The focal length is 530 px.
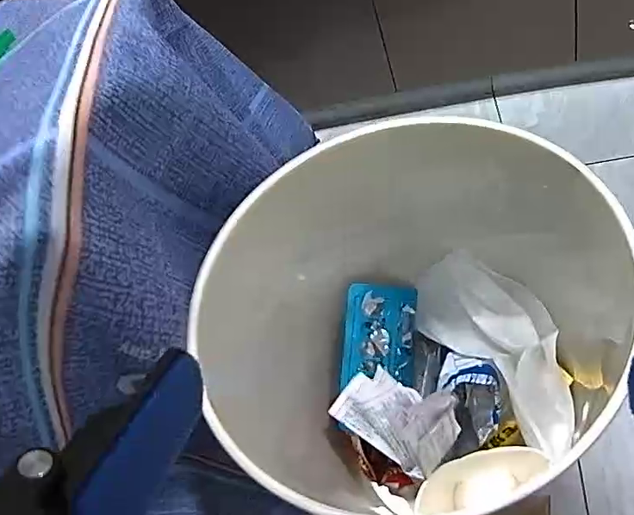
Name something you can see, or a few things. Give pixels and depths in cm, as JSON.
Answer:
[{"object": "white trash bin", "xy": [244, 264], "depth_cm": 26.6}, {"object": "paper cup", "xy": [481, 480], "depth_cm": 29.0}, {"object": "blue blister pack", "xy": [377, 325], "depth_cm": 33.8}]

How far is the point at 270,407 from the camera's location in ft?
0.906

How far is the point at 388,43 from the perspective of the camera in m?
0.836

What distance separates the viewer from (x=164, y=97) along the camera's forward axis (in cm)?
23.0

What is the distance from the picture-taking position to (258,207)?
0.263 m

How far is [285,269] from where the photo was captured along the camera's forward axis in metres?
0.296

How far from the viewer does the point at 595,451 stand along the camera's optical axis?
534mm

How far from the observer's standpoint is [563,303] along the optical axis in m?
0.289

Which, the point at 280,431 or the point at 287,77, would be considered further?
the point at 287,77

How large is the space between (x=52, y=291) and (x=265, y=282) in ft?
0.423

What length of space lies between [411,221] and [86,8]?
0.763 feet

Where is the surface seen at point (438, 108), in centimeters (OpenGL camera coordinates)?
(22.3, 27.6, -93.9)

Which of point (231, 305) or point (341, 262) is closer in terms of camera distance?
point (231, 305)

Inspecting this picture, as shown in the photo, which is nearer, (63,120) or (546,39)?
(63,120)

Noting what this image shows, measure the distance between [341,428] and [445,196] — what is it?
0.167m

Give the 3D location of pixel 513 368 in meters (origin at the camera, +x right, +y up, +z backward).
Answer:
(0.123, -0.073, -0.317)

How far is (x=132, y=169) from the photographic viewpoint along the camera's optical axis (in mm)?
216

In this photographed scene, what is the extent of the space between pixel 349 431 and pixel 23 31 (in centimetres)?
34.3
